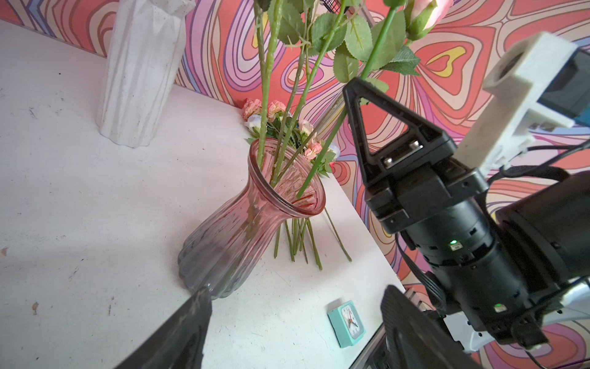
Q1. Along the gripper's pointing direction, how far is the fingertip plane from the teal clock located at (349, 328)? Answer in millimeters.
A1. 174 millimeters

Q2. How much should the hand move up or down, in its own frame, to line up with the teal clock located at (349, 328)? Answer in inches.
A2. down 12.9 inches

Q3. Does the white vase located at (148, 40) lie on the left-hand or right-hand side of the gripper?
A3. left

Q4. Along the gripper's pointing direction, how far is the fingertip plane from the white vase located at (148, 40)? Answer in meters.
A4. 0.253 meters

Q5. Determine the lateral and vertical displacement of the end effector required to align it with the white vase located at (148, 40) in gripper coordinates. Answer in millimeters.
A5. left 187 millimeters, then up 120 millimeters

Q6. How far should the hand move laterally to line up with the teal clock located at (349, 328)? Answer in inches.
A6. right 4.1 inches

